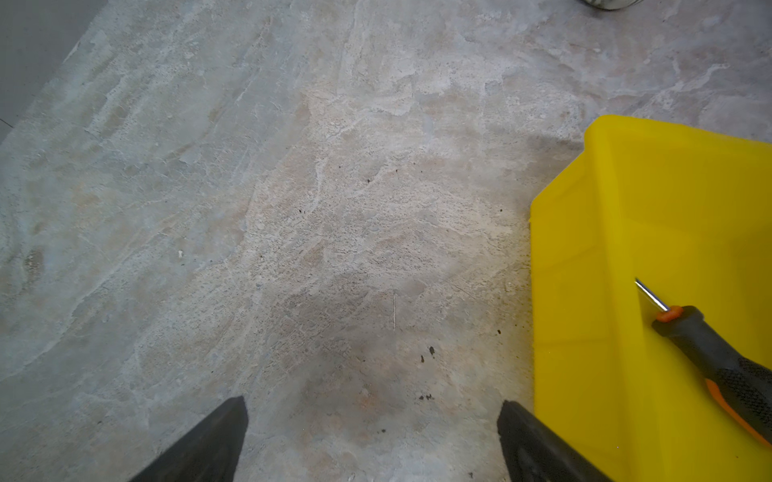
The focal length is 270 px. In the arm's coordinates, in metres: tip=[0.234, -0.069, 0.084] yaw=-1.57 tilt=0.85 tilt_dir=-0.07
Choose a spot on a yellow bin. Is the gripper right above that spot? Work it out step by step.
Yellow bin: at (655, 209)
Where the gripper would land: (370, 381)
Offset right in the image ≈ 0.200 m
Offset up in the image ≈ 0.104 m
Image right, in the arm's axes = (cos(yaw), sin(yaw)) = (cos(-1.57), sin(-1.57)) = (0.001, -1.000)
Image up, in the arm's axes = (-sin(yaw), cos(yaw)) = (1.000, 0.001)
Move = offset right · image right + offset up · image up = 0.200 · (0.001, -1.000) + 0.104 · (1.000, 0.001) = (0.104, -0.200) m
New position = tip + move = (0.234, -0.069) + (0.104, -0.200) = (0.338, -0.269) m
Length of the move = √(0.104² + (-0.200)²) = 0.225 m
Lined up (within 0.02 m)? 0.225 ≥ 0.02, so no
